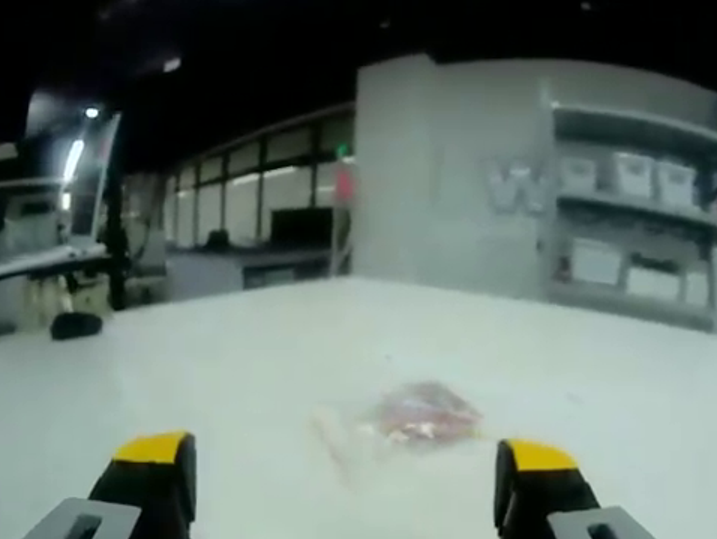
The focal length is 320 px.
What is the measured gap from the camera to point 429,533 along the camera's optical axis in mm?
123

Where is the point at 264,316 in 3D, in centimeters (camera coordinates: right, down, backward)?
(-17.1, 8.4, -55.9)

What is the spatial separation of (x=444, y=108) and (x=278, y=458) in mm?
3563

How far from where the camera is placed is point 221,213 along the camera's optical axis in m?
4.67

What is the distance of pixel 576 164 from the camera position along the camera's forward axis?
202.8 cm

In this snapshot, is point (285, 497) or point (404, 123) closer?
point (285, 497)

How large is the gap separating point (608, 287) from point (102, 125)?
9.816 feet

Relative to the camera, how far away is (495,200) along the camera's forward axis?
293.7cm

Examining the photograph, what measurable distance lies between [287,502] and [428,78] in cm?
381.5

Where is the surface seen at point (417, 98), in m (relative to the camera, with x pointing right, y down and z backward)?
(0.681, -1.920, -3.149)

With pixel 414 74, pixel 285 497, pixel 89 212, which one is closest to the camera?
pixel 285 497

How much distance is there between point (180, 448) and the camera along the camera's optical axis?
7.7 cm

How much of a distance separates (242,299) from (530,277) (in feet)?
8.71

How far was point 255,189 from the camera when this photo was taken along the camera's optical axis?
440.7 cm

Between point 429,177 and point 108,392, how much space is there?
3.29 meters

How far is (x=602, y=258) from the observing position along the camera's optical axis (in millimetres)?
2026

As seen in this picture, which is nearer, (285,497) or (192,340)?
(285,497)

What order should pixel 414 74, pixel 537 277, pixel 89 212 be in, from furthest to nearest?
pixel 414 74, pixel 537 277, pixel 89 212

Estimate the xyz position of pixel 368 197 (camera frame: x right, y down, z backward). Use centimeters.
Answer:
(11.3, -79.6, -344.8)

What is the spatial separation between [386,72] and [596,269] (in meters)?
3.05

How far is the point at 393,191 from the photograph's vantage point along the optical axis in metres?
3.33

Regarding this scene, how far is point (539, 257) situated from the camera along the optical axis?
8.424ft
